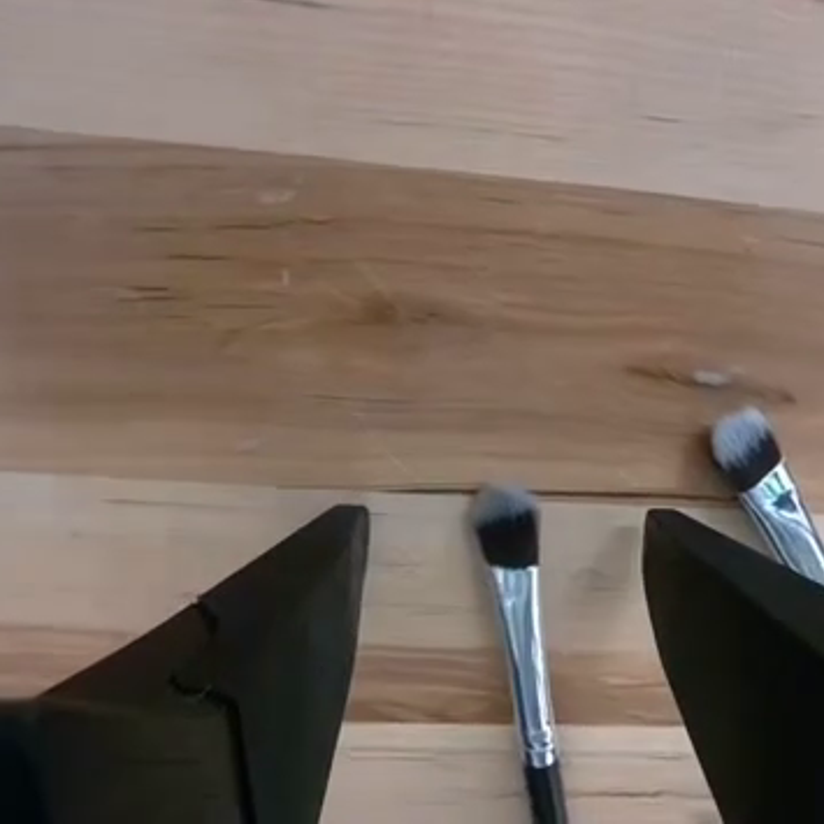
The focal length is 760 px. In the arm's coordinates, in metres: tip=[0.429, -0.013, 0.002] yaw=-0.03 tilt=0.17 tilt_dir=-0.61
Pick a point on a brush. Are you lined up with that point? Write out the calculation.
Brush: at (504, 509)
Going straight down, the gripper lands at: (499, 547)
Gap right in the picture ~ 0.000 m
Gap up in the picture ~ 0.010 m
Picture right, in the arm's axes = (cos(yaw), sin(yaw)) = (cos(-0.03), sin(-0.03)) = (1.000, -0.030)
Picture up, in the arm's axes = (-sin(yaw), cos(yaw)) = (0.030, 1.000)
Move = gap right * picture right + gap up * picture up = 0.000 * (1.000, -0.030) + 0.010 * (0.030, 1.000) = (0.000, 0.010) m
New position = tip + move = (0.429, -0.013) + (0.000, 0.010) = (0.429, -0.003) m
Distance to move = sqrt(0.000**2 + 0.010**2) = 0.010 m
Lined up (within 0.02 m)? 0.010 < 0.02, so yes
